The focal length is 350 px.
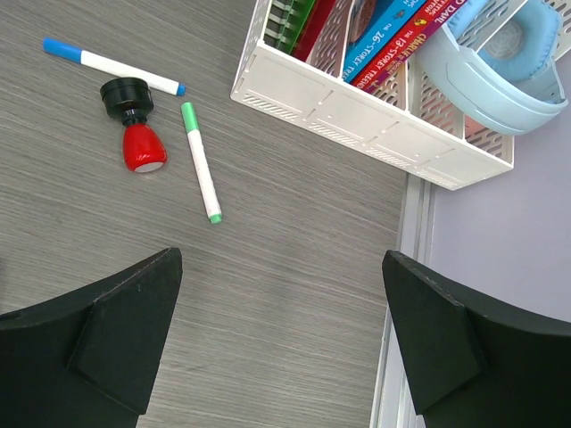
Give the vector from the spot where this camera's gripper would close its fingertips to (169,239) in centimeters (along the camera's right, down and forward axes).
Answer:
(-10.3, 0.5, 16.5)

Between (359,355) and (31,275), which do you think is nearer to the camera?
(31,275)

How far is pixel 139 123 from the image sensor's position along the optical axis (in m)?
0.30

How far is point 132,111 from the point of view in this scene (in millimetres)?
298

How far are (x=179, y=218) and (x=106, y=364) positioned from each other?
24.2cm

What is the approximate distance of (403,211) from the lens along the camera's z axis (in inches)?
17.46

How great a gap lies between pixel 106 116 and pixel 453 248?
43.0 centimetres

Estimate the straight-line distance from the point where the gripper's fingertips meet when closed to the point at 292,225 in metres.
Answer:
0.22

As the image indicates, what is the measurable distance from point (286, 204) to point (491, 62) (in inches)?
12.13

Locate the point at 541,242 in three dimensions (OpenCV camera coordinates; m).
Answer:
(0.264, 0.030, 0.358)

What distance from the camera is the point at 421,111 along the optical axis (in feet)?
1.51

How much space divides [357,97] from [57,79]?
0.897 feet

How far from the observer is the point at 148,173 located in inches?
12.61

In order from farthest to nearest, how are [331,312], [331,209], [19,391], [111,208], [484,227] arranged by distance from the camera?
[484,227]
[331,209]
[331,312]
[111,208]
[19,391]

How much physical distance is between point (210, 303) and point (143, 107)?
0.18m

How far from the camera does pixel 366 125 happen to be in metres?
0.38

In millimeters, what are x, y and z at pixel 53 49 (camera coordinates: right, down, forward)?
(-206, -145, 305)

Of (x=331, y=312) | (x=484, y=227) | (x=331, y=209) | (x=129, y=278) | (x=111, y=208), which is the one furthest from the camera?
(x=484, y=227)

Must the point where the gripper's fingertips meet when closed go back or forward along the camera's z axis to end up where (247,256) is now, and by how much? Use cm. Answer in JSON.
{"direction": "forward", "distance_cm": 19.2}

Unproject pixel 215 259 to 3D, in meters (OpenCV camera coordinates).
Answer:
(-0.067, 0.043, 0.327)

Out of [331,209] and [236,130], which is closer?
[236,130]

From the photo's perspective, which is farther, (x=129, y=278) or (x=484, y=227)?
(x=484, y=227)

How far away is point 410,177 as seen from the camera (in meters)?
0.46

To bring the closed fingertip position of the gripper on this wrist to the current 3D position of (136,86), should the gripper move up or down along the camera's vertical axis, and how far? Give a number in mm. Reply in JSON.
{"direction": "up", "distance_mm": 126}

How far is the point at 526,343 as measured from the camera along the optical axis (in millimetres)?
60

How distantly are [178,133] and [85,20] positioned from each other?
137mm

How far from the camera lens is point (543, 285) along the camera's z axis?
0.34m
